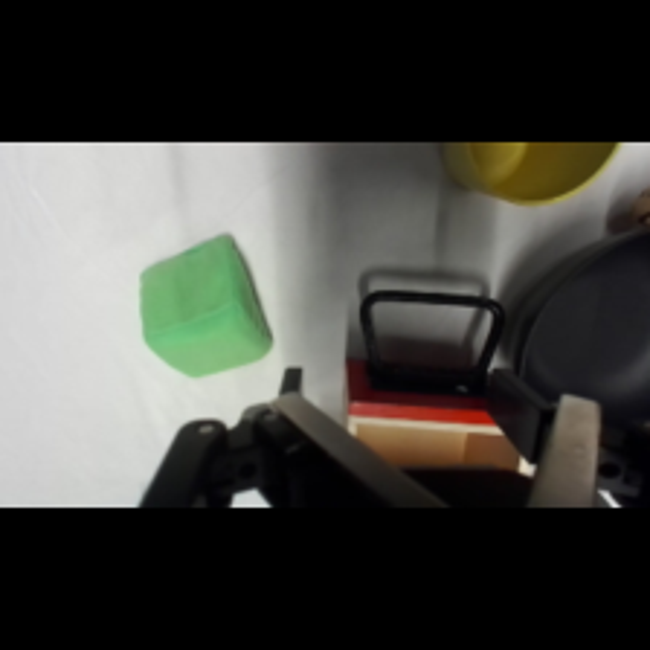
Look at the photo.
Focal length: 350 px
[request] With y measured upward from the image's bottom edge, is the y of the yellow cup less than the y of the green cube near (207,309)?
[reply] no
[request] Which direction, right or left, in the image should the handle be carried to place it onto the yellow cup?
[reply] right
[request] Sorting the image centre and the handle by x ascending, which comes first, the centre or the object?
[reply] the centre
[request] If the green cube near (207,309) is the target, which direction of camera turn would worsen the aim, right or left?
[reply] right
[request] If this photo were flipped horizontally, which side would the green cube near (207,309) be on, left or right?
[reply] right
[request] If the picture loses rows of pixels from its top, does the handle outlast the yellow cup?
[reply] yes
